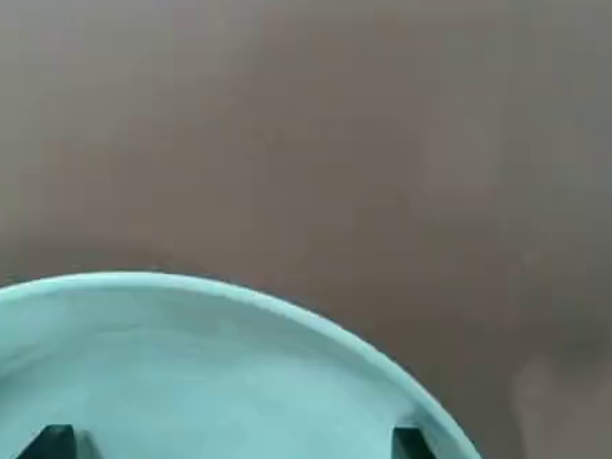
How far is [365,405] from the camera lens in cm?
14.3

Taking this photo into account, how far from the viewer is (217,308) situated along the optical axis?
0.132 meters

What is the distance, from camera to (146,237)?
0.146 m

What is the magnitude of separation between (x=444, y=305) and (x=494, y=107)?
0.185ft

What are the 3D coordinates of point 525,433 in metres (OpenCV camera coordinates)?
(0.066, 0.061, 0.163)

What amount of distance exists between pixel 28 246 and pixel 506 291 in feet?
0.444

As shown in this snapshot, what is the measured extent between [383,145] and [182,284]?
68mm

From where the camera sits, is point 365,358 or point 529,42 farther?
point 529,42

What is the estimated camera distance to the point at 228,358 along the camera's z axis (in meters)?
0.139

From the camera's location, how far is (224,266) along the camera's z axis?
0.488ft

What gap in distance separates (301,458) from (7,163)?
0.374 ft

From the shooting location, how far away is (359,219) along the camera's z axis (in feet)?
0.500

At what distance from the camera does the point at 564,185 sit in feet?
0.518

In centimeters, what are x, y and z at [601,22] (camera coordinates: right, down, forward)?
(8.0, -5.6, 15.5)

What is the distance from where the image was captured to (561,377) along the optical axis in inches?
6.42

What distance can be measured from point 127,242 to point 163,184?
0.062 ft

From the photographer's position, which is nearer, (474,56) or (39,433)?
(39,433)

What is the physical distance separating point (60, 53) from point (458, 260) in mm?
122

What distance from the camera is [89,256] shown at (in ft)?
0.474

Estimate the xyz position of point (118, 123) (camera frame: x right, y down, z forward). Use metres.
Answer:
(-0.050, -0.028, 0.142)
